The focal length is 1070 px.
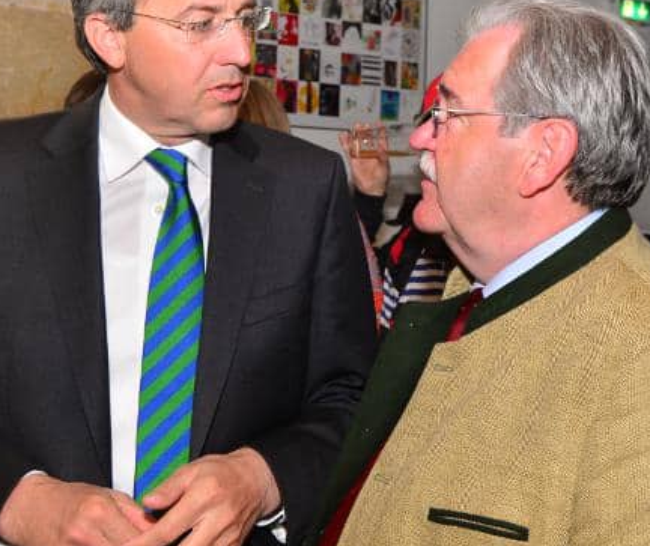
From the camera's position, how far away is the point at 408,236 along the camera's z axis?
2.86 m

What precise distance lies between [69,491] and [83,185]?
0.48 m

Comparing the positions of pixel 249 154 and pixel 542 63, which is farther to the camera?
pixel 249 154

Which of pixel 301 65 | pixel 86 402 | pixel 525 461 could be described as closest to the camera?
pixel 525 461

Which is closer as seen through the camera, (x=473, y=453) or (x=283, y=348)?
(x=473, y=453)

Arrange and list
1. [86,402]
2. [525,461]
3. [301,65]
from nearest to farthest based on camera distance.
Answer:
[525,461] → [86,402] → [301,65]

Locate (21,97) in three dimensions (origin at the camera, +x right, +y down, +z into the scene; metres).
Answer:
(-0.96, -0.56, 3.37)

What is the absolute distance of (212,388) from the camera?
157 centimetres

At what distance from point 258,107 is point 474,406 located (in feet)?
5.25

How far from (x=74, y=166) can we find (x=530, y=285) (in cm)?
72

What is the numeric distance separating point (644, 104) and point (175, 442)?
2.64ft

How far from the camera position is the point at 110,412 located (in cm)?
154

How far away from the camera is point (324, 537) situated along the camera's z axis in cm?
157

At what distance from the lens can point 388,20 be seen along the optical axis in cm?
440

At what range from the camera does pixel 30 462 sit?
1515mm

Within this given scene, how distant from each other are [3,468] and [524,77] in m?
0.88

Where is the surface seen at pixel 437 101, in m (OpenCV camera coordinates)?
(0.16, -0.24, 1.52)

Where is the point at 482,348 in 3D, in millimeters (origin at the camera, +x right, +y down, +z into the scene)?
(208, 100, 1418)

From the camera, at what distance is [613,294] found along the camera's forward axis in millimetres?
1306

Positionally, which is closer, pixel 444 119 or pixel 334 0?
pixel 444 119

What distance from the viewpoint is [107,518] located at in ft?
4.37

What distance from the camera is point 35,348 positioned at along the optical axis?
1.54 metres

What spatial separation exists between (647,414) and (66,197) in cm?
90
